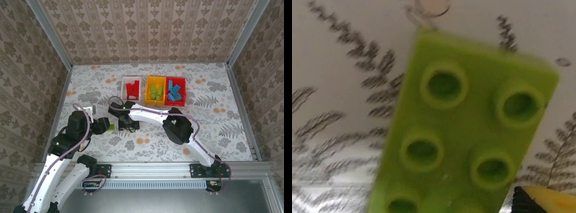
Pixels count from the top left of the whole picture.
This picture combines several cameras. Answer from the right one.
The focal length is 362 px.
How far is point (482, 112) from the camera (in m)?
0.08
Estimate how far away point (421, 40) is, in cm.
7.6
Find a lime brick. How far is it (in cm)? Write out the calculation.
Pixel: (464, 161)
Opposite edges: (386, 143), (513, 180)
Size in pixels = sqrt((513 - 386)^2 + (180 - 143)^2) = 132 px
True size ≈ 2.9 cm
Depth = focal length * true size / size in pixels = 362 * 2.9 / 132 = 8.0 cm
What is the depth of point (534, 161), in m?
0.09
